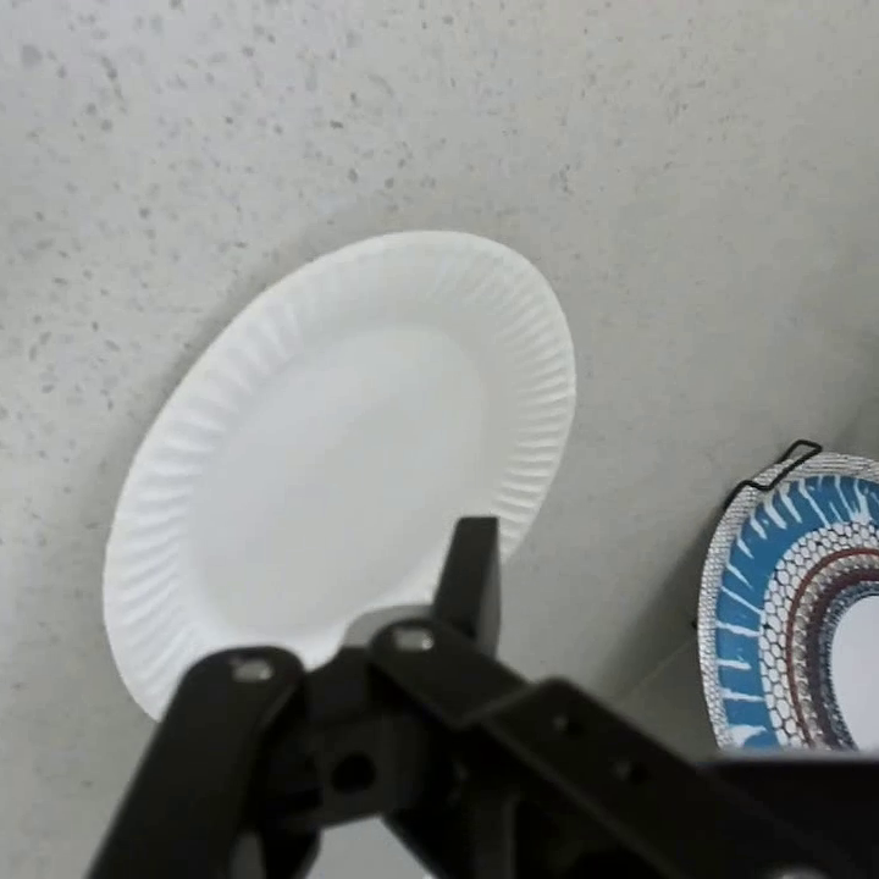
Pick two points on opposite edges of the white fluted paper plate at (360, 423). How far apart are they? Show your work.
Physical size ~ 20.3 cm
Opposite edges: (103, 586), (564, 319)
Size in the image = sqrt((564 - 103)**2 + (586 - 319)**2) = 533 px
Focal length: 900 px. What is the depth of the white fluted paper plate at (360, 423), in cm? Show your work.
Distance from the camera = focal length * physical size / size in the image = 900 * 20.3 / 533 = 34.3 cm
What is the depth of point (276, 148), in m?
0.26
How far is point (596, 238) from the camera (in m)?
0.40
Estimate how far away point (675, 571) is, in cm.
71.2
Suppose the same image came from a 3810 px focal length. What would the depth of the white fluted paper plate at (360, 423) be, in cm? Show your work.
Distance from the camera = focal length * physical size / size in the image = 3810 * 20.3 / 533 = 145.1 cm
